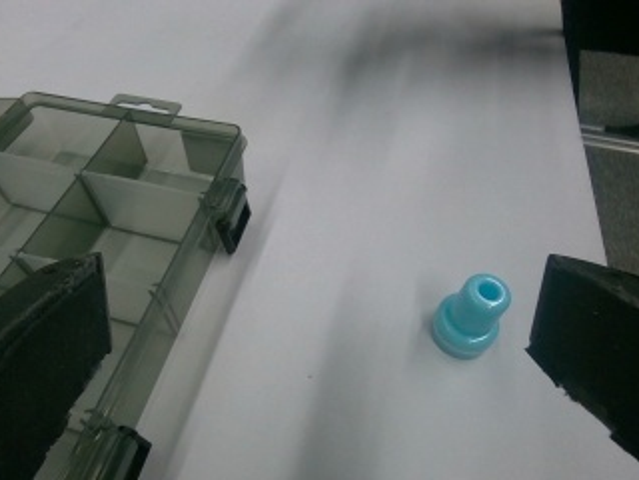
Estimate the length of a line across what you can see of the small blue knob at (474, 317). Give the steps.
Real size ~ 2.5 cm
Opposite edges: (451, 294), (495, 337)
Apparent size = sqrt((495 - 451)**2 + (337 - 294)**2) = 62 px
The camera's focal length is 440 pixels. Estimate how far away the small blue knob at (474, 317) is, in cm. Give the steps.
Depth = focal length * real size / apparent size = 440 * 2.5 / 62 = 17.7 cm
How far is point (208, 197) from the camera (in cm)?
19.3
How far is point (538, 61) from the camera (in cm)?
32.4
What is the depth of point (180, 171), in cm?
25.3
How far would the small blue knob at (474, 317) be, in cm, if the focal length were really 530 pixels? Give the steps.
Depth = focal length * real size / apparent size = 530 * 2.5 / 62 = 21.4 cm
